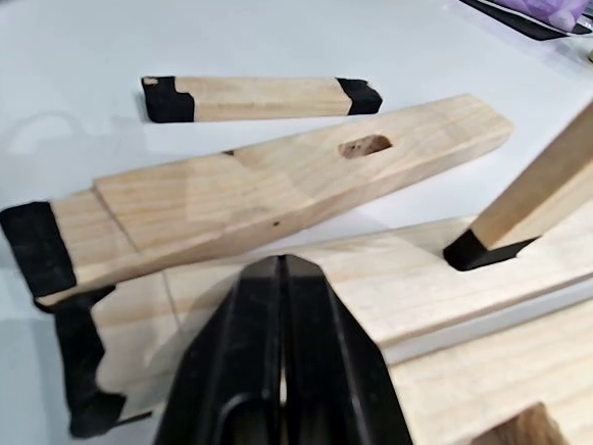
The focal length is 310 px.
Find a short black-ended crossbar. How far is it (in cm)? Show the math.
Position in the image: (257, 96)
Edge pixels: (144, 100), (382, 100)
Size in the image = 382 - 144 = 238 px
Real size ~ 13.7 cm
Distance = focal length * real size / size in the image = 310 * 13.7 / 238 = 17.8 cm
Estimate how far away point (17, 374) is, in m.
0.08
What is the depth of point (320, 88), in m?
0.18
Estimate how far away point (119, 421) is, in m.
0.08
